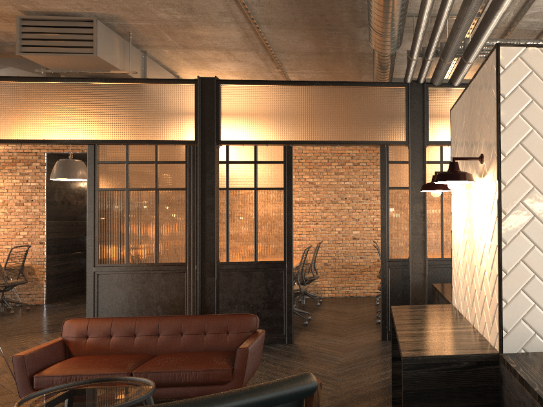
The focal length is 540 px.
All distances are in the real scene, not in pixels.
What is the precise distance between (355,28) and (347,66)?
1.21 meters

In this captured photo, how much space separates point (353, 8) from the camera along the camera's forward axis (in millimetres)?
4355

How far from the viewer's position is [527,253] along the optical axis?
2.02 metres

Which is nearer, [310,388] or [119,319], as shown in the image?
[310,388]

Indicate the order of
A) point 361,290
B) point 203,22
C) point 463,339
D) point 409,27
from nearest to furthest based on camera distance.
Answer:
point 463,339 → point 409,27 → point 203,22 → point 361,290

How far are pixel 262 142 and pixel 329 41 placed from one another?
1.16 metres

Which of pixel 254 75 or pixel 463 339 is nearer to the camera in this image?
pixel 463 339

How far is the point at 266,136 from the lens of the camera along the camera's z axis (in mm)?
5337

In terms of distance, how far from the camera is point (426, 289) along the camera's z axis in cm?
496

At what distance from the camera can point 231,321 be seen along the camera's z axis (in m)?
4.61

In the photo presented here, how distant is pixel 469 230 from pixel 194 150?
169 inches

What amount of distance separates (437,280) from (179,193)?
3078mm

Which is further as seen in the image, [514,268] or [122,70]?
[122,70]

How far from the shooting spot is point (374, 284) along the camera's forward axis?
9761 mm

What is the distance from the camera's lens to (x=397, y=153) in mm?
6132

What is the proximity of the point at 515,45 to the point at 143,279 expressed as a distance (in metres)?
5.32

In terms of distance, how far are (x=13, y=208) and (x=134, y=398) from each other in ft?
27.5

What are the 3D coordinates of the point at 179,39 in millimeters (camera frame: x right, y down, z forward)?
(-814, -1531, 5495)

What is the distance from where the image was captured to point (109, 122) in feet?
18.4

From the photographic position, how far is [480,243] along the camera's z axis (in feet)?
7.92

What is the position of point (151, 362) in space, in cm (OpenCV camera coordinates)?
(-83, 116, 430)

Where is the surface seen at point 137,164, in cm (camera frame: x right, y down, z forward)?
(-142, -43, 666)

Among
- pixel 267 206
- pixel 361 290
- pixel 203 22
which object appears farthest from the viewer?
pixel 361 290
